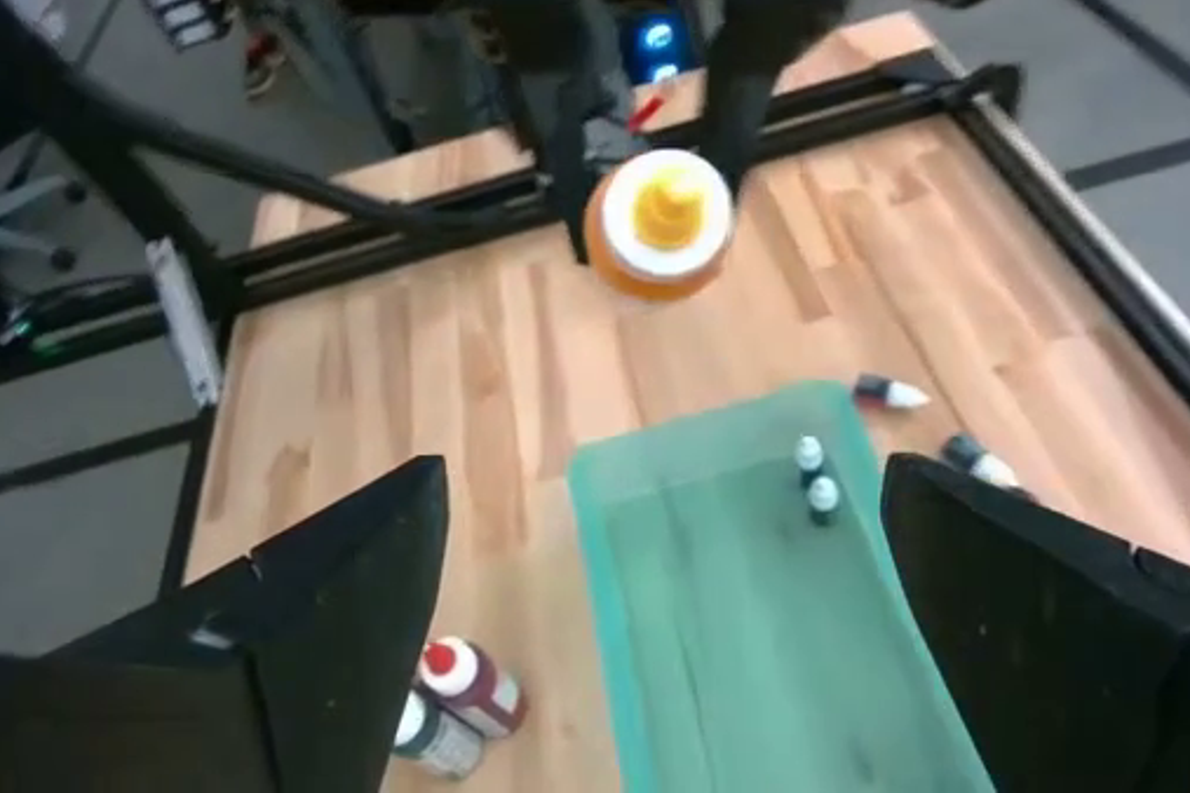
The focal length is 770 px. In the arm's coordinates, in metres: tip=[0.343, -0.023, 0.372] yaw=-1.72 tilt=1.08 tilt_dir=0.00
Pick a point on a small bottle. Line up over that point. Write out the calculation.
Small bottle: pixel (470, 686)
Spot straight below the gripper: below the image
Error right in the image ≈ -0.166 m
Error up in the image ≈ 0.074 m
Image right, in the arm's axes = (cos(yaw), sin(yaw)) = (cos(-1.72), sin(-1.72)) = (-0.149, -0.989)
Image up, in the arm's axes = (-sin(yaw), cos(yaw)) = (0.989, -0.149)
Move = error right · image right + error up · image up = -0.166 · (-0.149, -0.989) + 0.074 · (0.989, -0.149) = (0.098, 0.153) m
Goal = tip + move = (0.343, -0.023) + (0.098, 0.153) = (0.441, 0.130) m
Length of the move = √(0.098² + 0.153²) = 0.182 m
Lined up already (within 0.02 m)? 0.182 ≥ 0.02, so no
